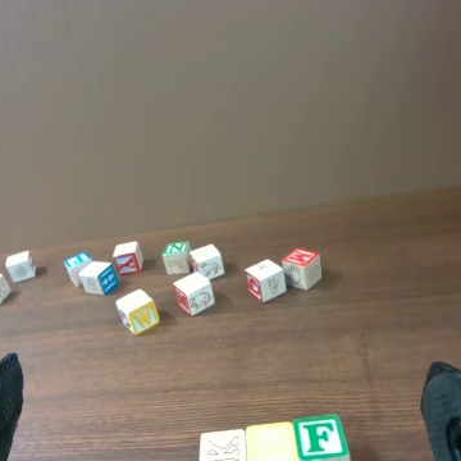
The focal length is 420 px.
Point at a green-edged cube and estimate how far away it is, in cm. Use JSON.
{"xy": [319, 429], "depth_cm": 25.4}
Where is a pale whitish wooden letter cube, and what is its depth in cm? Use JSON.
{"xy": [265, 274], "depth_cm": 42.7}
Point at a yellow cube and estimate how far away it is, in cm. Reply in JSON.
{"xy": [270, 437], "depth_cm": 25.6}
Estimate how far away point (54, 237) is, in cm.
67.7
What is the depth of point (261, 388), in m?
0.33
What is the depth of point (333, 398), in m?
0.31
